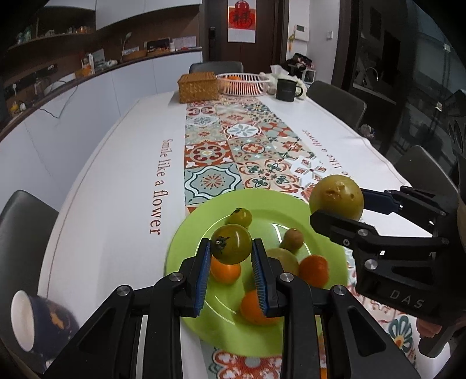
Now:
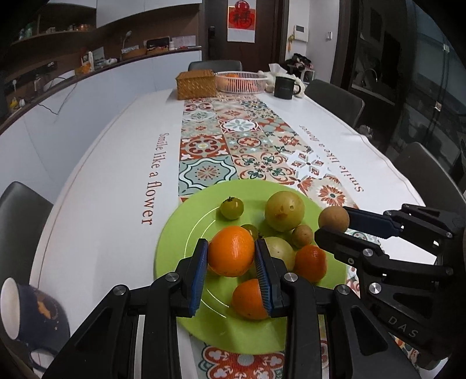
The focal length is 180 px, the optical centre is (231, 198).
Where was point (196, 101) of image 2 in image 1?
[198, 105]
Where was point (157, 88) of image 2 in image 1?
[158, 89]
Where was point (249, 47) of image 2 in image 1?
[250, 48]
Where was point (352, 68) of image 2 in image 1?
[353, 67]
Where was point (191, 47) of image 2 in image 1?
[192, 48]
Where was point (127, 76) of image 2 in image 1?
[128, 78]
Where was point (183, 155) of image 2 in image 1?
[187, 163]
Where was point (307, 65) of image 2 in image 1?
[308, 65]
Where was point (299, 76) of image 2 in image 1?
[300, 76]
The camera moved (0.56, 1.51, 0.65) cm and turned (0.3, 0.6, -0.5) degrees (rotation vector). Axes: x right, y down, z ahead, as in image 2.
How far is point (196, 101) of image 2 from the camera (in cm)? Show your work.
Same point in image 1: (198, 105)
Lens distortion: too large to triangulate
Depth by eye ≈ 59.4 cm
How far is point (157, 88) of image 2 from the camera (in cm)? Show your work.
Same point in image 1: (158, 89)
Lens distortion: too large to triangulate
Depth by eye ≈ 136.8 cm
